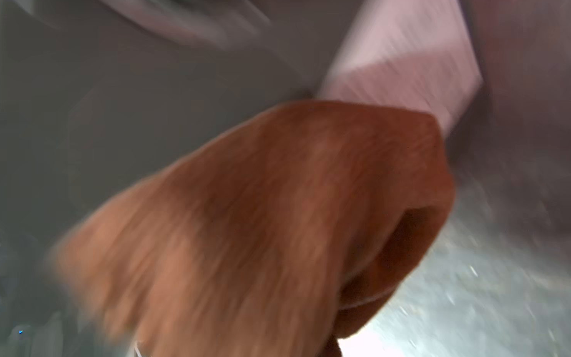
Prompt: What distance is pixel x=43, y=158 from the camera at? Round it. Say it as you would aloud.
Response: six centimetres

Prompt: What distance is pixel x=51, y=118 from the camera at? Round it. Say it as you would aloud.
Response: six centimetres

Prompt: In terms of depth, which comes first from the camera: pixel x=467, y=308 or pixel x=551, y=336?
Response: pixel x=551, y=336

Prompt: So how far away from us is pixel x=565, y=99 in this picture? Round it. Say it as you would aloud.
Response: eighteen centimetres

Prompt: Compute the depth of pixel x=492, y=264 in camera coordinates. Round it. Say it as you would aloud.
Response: eighteen centimetres

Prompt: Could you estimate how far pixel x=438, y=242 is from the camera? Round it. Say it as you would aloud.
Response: twenty-one centimetres

